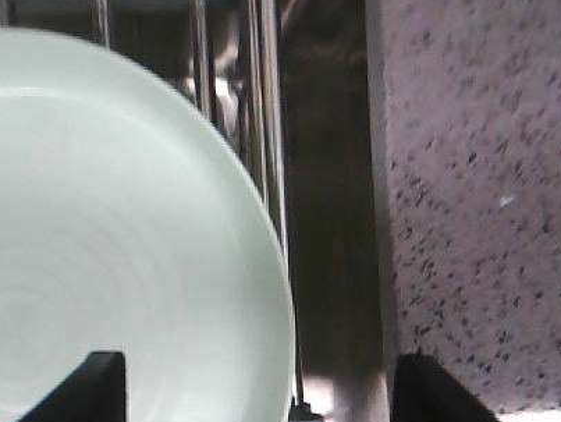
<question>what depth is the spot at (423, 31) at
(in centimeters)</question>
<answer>Roughly 20.3 centimeters.</answer>
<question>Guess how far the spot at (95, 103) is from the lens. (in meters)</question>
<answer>Roughly 0.227 meters.</answer>
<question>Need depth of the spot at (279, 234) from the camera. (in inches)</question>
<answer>Roughly 8.2 inches.</answer>
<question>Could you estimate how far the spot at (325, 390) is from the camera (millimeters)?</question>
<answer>Roughly 208 millimeters.</answer>
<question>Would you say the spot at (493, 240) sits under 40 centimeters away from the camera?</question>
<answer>Yes.</answer>
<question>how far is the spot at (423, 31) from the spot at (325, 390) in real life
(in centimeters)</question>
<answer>Roughly 11.0 centimeters.</answer>
